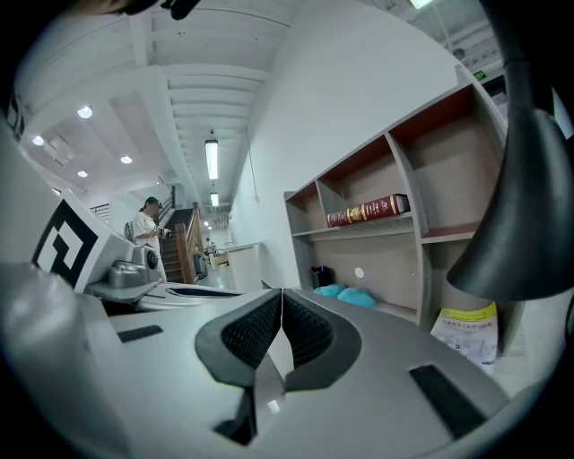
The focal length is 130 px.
Find a book and give the pixel. If it isn't there, say "skip".
(369, 209)

What's the distance from my viewpoint to the point at (302, 242) in millimetres?
Approx. 804 millimeters.

Estimate the distance that separates the point at (204, 281) and the point at (263, 325). [millimetres]
Approx. 3633 millimeters.

